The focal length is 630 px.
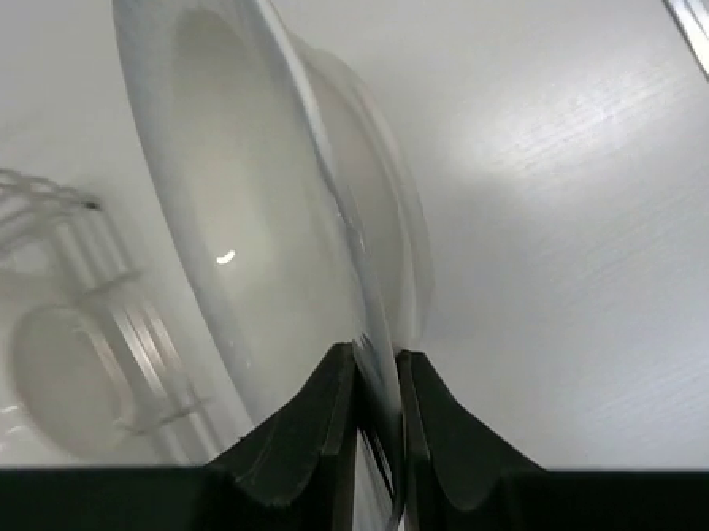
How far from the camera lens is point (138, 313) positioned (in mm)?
483

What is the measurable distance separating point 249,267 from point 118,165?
0.292 m

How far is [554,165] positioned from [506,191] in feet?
0.114

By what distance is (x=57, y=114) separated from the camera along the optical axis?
0.478m

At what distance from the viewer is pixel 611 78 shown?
0.394 meters

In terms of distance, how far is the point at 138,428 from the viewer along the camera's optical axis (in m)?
0.483

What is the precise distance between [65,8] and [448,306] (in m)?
0.355

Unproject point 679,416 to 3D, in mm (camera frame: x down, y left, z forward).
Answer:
(101, -219, 406)

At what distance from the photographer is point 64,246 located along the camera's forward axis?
49.0 centimetres

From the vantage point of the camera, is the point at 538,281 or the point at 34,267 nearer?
the point at 538,281

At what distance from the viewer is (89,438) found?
373 mm

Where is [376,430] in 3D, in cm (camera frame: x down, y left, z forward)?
(3.3, -0.4, 12.4)

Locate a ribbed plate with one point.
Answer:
(238, 183)

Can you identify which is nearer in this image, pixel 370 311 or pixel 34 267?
pixel 370 311

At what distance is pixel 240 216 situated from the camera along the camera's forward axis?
0.222 metres

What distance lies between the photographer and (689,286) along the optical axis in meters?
0.397

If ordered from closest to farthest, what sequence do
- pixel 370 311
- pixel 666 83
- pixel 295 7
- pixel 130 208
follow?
pixel 370 311
pixel 666 83
pixel 295 7
pixel 130 208

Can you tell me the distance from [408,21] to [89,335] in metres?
0.292
